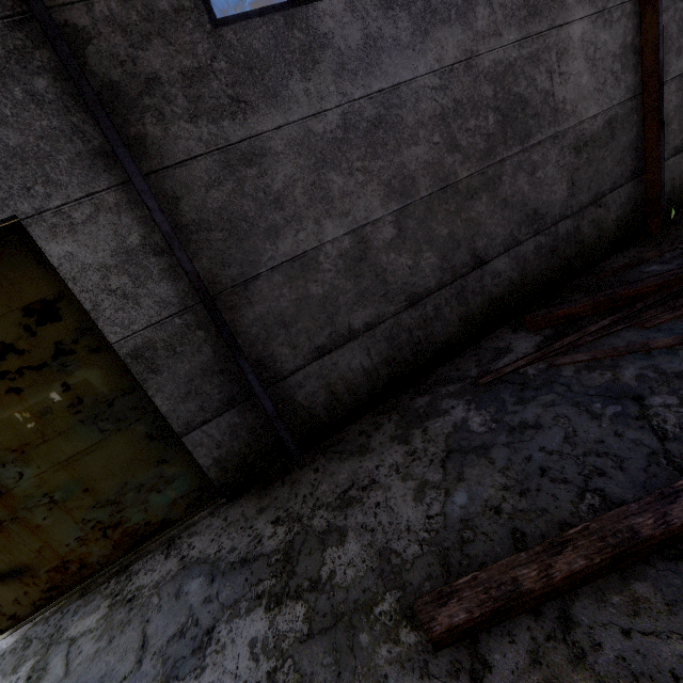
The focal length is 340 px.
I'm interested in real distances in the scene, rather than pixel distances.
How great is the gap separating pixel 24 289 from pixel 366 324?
12.4 feet

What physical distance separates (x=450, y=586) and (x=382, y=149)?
15.0 ft

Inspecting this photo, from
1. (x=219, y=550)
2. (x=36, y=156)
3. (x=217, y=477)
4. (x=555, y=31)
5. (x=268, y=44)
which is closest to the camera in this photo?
(x=36, y=156)

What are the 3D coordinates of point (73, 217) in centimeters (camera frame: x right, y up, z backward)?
(-255, 118, -325)

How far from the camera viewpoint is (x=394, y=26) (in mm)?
4016

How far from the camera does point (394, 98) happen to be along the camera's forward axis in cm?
421

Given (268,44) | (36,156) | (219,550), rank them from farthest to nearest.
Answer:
(219,550)
(268,44)
(36,156)

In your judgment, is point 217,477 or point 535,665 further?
point 217,477

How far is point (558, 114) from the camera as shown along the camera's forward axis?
5273 mm

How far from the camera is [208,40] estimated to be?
335 cm

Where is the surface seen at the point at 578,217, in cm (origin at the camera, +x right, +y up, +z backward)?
(414, 217, -596)

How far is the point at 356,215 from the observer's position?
4.36 m

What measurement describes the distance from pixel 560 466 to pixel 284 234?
149 inches

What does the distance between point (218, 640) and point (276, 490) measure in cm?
159

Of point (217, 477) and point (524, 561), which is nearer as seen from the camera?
point (524, 561)

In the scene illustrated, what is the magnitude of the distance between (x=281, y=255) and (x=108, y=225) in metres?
1.74

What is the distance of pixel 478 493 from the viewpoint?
3.33m

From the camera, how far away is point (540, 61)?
492 cm

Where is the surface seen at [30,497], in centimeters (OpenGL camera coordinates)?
(-349, -175, -383)

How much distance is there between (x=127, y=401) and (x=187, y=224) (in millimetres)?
2161

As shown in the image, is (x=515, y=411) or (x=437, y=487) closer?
(x=437, y=487)

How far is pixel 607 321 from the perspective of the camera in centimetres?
474

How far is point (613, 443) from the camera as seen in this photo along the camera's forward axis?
325 centimetres
